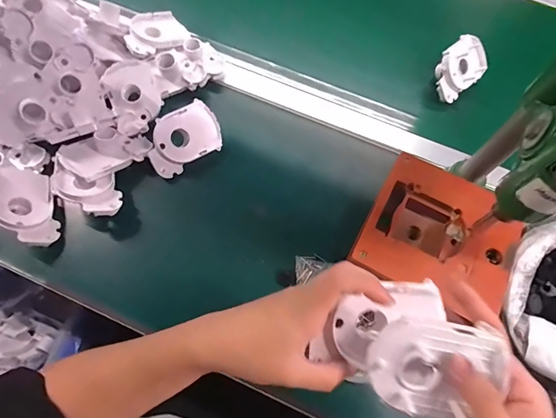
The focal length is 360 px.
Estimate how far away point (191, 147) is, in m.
0.468
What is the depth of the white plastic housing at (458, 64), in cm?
56.0
